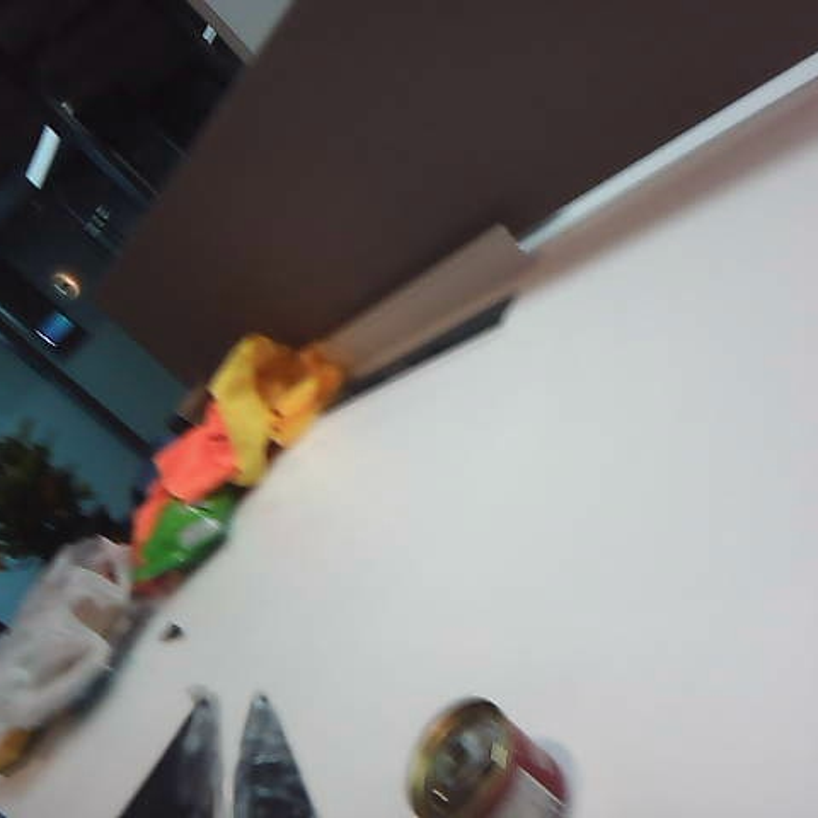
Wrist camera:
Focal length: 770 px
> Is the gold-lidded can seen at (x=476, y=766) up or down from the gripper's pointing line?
down
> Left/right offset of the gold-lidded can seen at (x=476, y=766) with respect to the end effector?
7.2 cm right
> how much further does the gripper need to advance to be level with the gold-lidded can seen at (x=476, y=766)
12.7 cm
